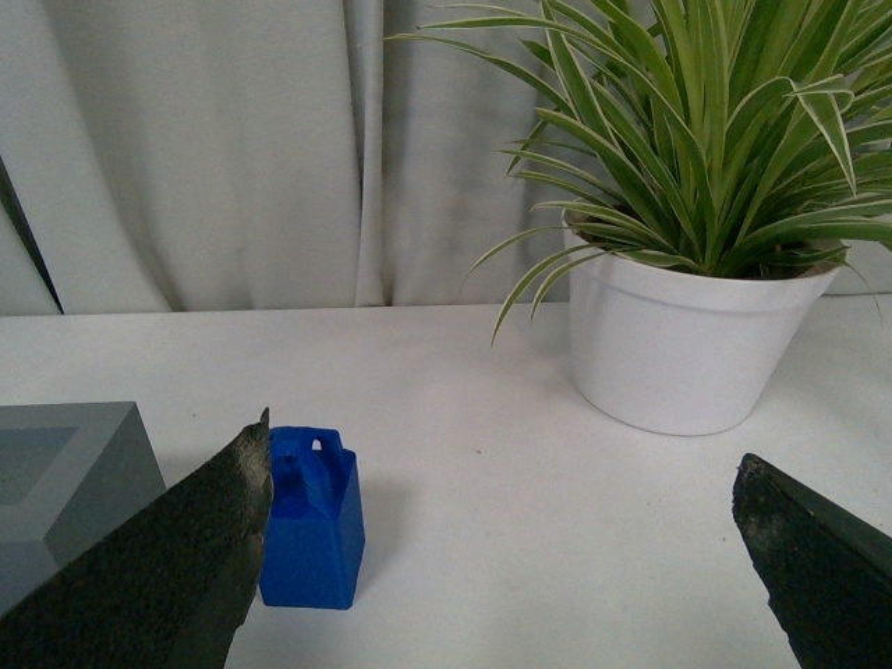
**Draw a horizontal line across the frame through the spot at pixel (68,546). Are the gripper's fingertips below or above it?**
above

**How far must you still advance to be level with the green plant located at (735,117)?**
22.4 centimeters

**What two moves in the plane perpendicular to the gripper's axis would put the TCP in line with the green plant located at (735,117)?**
right 13.8 centimeters, up 2.8 centimeters

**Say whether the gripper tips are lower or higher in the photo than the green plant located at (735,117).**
lower

